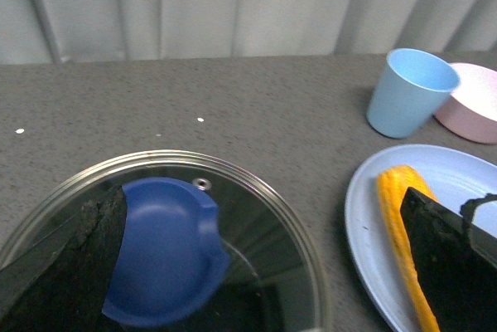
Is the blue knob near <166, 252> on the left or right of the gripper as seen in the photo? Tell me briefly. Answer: Should be left.
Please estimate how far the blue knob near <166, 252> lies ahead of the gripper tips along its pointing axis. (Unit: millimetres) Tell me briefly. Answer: 14mm ahead.
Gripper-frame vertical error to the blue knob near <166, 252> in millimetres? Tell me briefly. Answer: 40mm down.
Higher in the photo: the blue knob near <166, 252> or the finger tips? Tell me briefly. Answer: The finger tips are higher in the photo.
